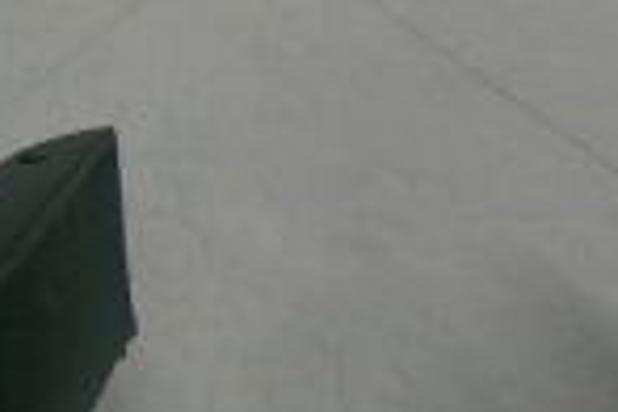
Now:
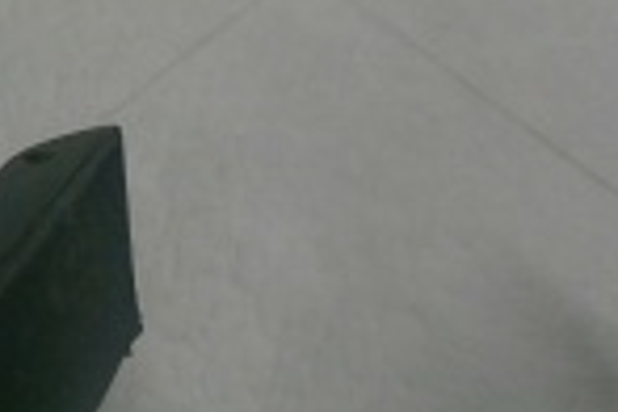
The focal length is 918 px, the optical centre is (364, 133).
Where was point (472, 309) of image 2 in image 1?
[419, 243]
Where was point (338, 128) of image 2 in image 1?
[286, 73]
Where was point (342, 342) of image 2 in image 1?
[291, 278]
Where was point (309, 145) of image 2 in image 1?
[257, 90]
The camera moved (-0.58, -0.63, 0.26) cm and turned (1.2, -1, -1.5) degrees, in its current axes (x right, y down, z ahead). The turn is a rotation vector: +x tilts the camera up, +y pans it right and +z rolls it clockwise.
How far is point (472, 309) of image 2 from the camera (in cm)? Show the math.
Match in image 1: (419, 243)
Lens distortion: small
Without the rotation = (419, 243) rotated by (-1.2, 1, 1.5) degrees = (432, 264)
Disparity in y = 264 − 309 = -45 px
Pixels from centre = 264 − 133 = 131 px
Depth = (focal length × move down − pixels from centre × move ahead) / disparity = (918 × (-0.63) − 131 × 0.26) / (-45) = (-578.34 − 34.06) / (-45) = -612.4 / (-45) = 13.6 cm
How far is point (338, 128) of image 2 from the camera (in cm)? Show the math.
Match in image 1: (286, 73)
Lens distortion: small
Without the rotation = (286, 73) rotated by (-1.2, 1, 1.5) degrees = (304, 91)
Disparity in y = 91 − 128 = -37 px
Pixels from centre = 91 − 133 = -42 px
Depth = (focal length × move down − pixels from centre × move ahead) / disparity = (918 × (-0.63) − (-42) × 0.26) / (-37) = (-578.34 − (-10.92)) / (-37) = -567.42 / (-37) = 15.3 cm
